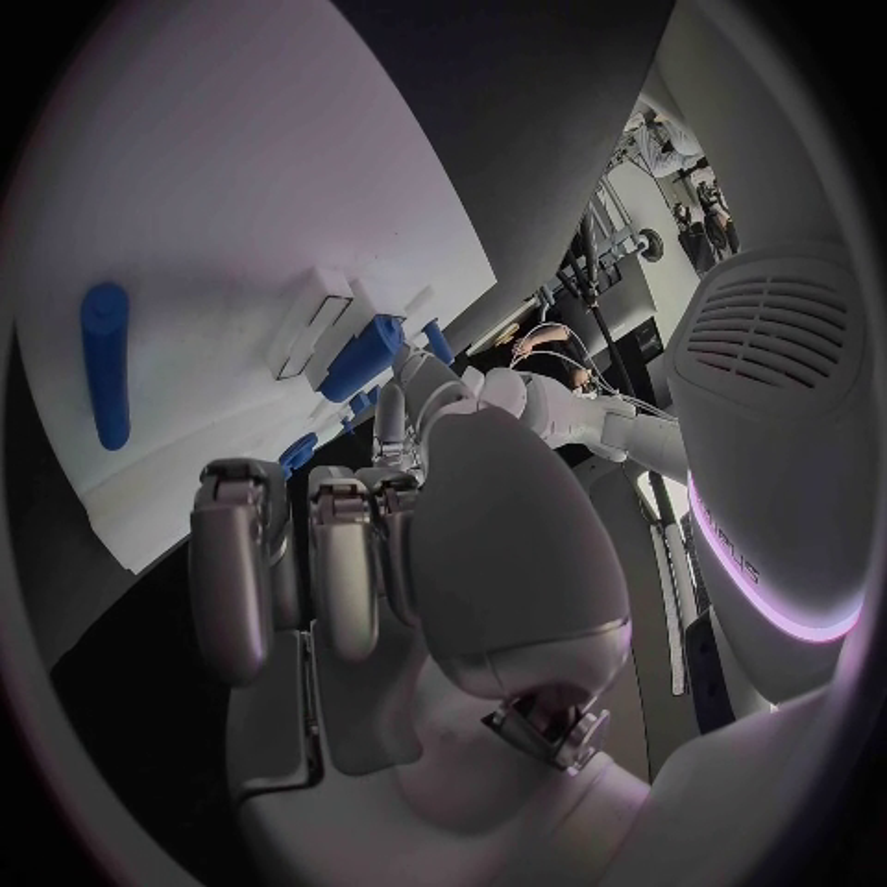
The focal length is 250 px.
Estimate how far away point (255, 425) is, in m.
0.167
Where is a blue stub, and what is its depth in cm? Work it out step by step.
Position in the image: (379, 340)
Opposite edges: (348, 344), (378, 374)
Size in pixels = √((378 − 348)² + (374 − 344)²) = 42 px
Physical size ≈ 2.3 cm
Depth = focal length × physical size ÷ size in pixels = 250 × 2.3 ÷ 42 = 13.7 cm
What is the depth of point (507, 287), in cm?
39.1
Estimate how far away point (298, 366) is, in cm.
12.7
